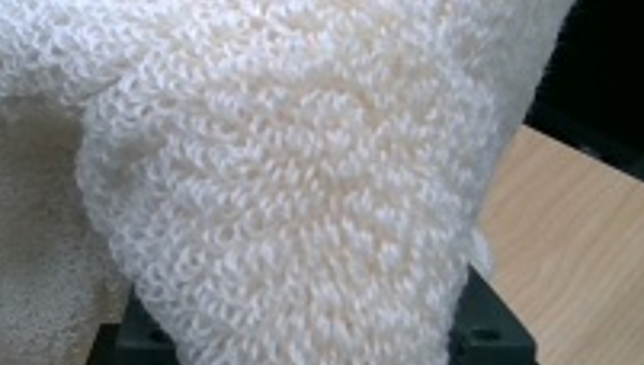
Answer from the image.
(1) How far into the scene is the spot at (x=190, y=193), counting from the camera?
Solution: 7.3cm
(2) Give the pixel coordinates of the towel.
Solution: (x=299, y=260)
(3) In the actual world, the spot at (x=424, y=273) is how far from the spot at (x=613, y=187)?
Solution: 50.1cm
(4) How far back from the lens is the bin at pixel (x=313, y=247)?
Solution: not in view
